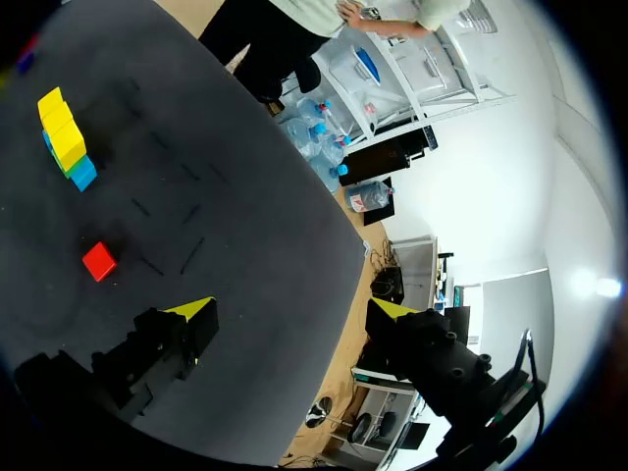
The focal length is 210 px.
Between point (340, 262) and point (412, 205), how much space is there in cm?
192.8

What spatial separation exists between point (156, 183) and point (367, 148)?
1609 mm

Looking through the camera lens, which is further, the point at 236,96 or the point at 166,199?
the point at 236,96

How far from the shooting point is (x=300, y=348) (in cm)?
34.3

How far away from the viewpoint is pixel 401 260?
2.582 metres

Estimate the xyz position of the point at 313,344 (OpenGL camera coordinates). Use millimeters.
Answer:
(27, -232, -367)

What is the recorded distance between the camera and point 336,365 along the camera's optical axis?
1.389 m

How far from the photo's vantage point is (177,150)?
23.8 cm

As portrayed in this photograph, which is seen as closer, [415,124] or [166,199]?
[166,199]

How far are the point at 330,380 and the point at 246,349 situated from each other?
58.98 inches

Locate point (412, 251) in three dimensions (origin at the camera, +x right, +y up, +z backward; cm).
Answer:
(145.2, -30.0, -238.7)

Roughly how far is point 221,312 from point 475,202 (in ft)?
7.668

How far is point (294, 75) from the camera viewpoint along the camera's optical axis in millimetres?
1040

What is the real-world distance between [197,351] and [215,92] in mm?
380

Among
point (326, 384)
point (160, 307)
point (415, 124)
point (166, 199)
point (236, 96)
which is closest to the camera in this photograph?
point (160, 307)

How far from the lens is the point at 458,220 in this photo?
1.782 m

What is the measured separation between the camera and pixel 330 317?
1.357ft

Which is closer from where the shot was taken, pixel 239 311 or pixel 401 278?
pixel 239 311

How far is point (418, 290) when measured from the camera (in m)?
2.372

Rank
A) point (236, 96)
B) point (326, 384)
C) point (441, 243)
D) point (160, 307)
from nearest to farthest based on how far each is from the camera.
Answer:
point (160, 307)
point (236, 96)
point (326, 384)
point (441, 243)

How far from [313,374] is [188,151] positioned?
46.4cm

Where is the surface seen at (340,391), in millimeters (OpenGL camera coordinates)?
(361, -1431, -1384)

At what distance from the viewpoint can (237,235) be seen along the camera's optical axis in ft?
0.966
